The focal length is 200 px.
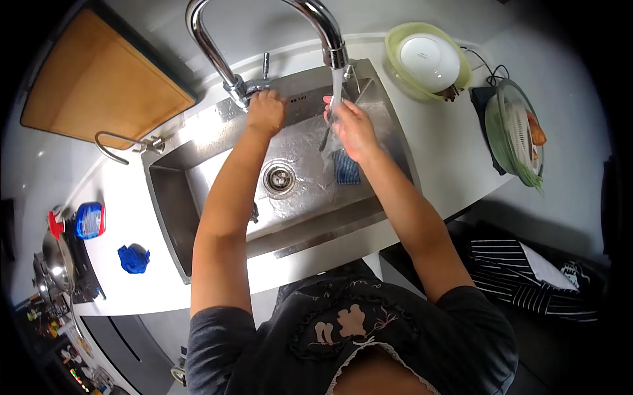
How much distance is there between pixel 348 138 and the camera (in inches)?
13.18

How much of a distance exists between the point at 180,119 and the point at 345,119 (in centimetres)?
45.2

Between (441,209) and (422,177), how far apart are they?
119 millimetres

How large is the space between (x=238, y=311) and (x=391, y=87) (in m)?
0.601

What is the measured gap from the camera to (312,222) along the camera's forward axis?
2.312ft

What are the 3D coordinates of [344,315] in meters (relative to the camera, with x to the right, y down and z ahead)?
(0.058, 0.174, 0.288)

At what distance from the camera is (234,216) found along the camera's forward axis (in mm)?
250

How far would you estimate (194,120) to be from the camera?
58.1 cm

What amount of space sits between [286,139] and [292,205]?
23.0 cm

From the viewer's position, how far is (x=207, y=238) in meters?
0.227

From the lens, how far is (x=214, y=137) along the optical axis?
527mm

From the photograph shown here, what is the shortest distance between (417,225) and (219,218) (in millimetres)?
292

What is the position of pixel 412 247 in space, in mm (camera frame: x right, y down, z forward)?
(175, 68, 302)

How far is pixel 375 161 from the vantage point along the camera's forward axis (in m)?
0.322

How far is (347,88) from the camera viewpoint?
2.098 ft

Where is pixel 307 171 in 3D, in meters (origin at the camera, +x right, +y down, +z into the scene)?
(-0.002, -0.120, 0.685)

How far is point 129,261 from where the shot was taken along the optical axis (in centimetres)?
43.0

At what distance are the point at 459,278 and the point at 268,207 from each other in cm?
60.3
